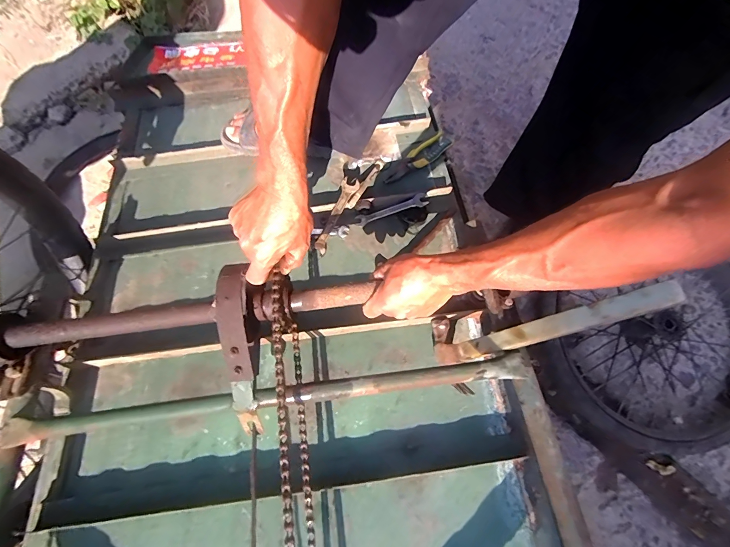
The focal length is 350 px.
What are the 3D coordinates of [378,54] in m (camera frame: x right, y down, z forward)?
(0.022, -0.360, 0.567)

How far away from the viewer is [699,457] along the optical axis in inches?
37.44

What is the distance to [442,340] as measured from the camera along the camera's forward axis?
0.579m

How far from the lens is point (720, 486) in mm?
946

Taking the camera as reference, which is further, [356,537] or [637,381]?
[637,381]

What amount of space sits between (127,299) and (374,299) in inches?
19.16

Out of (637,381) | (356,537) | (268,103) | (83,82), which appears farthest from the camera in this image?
(83,82)

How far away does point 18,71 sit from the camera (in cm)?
117.9

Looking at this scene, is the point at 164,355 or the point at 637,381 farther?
the point at 637,381

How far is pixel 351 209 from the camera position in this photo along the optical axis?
69.3cm

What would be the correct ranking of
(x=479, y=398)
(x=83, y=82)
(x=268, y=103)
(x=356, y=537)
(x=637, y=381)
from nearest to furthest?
(x=268, y=103), (x=356, y=537), (x=479, y=398), (x=637, y=381), (x=83, y=82)

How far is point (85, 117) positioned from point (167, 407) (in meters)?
1.190

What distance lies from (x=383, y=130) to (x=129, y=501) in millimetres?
818

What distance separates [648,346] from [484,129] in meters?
0.834

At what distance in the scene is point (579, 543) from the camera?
1.292 feet

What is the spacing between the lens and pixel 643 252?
0.277m

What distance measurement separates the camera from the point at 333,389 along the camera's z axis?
17.81 inches

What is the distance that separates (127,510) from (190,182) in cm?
61.1

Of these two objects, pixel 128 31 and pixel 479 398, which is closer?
pixel 479 398

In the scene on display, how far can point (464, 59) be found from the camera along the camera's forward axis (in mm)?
1223

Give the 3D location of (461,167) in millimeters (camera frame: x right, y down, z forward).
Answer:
(316, -348, 1134)

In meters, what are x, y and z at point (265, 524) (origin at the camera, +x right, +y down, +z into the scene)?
(-0.142, 0.358, 0.493)

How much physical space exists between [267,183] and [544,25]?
142.7 centimetres
